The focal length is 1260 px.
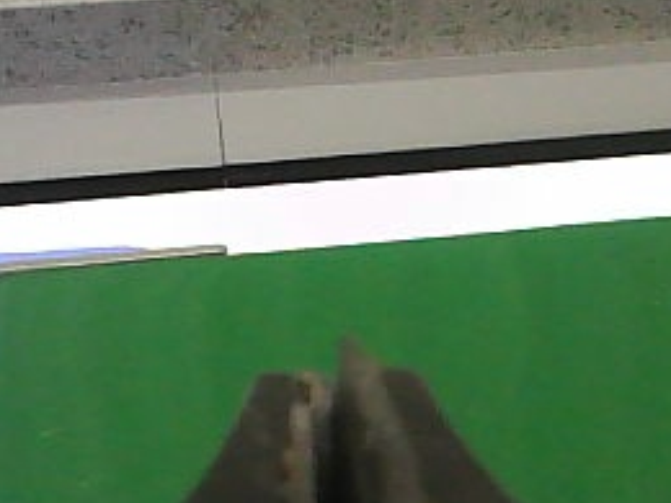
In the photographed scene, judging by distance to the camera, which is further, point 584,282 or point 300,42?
point 300,42

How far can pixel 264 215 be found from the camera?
554 millimetres

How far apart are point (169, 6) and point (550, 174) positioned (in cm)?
18.3

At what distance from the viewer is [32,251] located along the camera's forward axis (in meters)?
0.542

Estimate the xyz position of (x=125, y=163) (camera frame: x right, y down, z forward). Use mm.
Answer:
(-98, -41, 588)

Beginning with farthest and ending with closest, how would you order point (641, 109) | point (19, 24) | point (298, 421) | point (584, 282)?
point (641, 109) → point (19, 24) → point (584, 282) → point (298, 421)

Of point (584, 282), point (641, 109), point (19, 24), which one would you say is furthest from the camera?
point (641, 109)

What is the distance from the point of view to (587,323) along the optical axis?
1.140 feet

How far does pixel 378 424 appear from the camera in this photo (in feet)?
0.342

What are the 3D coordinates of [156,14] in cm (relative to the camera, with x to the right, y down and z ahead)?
(-7.8, -10.2, 54.0)

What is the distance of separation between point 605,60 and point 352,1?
12.0cm

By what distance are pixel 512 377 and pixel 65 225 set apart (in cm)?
28.9

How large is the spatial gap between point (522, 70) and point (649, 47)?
5.7 cm

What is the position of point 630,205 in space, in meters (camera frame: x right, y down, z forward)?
(0.124, -0.020, 0.530)

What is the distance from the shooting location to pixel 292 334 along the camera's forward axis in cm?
35.5

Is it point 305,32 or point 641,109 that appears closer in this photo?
point 305,32

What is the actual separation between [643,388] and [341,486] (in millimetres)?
218

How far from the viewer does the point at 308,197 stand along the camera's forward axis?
1.852ft

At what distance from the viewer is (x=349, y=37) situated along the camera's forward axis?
1.808 feet

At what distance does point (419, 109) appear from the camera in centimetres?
58.0

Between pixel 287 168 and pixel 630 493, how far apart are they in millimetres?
332

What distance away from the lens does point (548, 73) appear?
1.876ft
